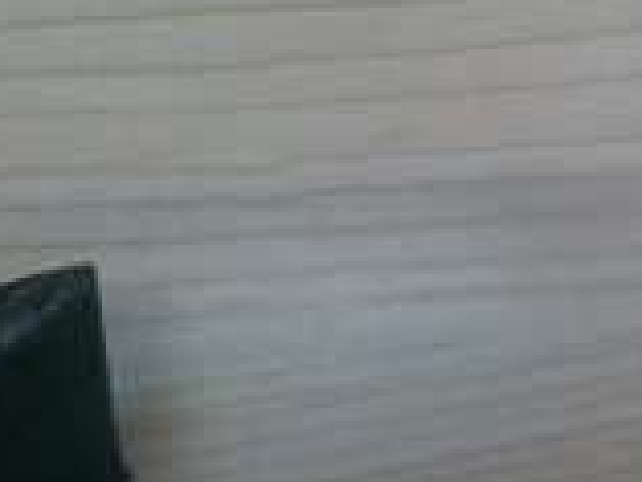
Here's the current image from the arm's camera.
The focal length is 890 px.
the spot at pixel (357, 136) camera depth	11.5 centimetres.
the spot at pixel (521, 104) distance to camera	11.4 centimetres.
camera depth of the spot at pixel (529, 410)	9.6 centimetres.
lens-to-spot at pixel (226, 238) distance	11.1 centimetres.
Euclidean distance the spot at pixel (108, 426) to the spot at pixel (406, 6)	7.0 centimetres.
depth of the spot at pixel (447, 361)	10.0 centimetres.
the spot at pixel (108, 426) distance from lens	8.6 centimetres.
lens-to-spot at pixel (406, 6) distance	12.4 centimetres.
